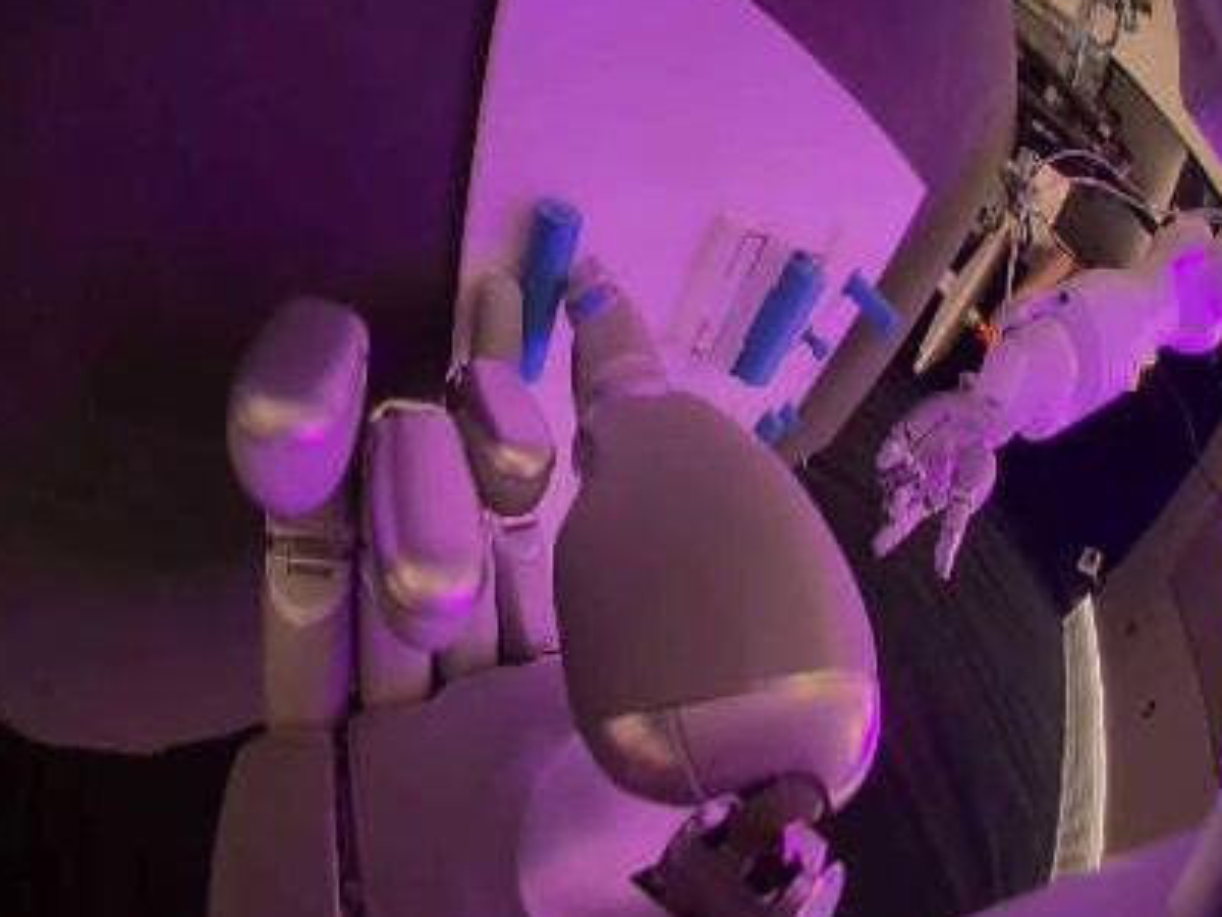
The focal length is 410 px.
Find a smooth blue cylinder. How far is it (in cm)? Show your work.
Location: (789, 301)
Opposite edges: (748, 384), (811, 258)
Size in pixels = √((811 − 748)² + (384 − 258)²) = 141 px
Real size ≈ 6.3 cm
Depth = focal length × real size ÷ size in pixels = 410 × 6.3 ÷ 141 = 18.3 cm
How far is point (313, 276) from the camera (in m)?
0.097
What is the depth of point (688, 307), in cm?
18.5
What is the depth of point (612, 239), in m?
0.140
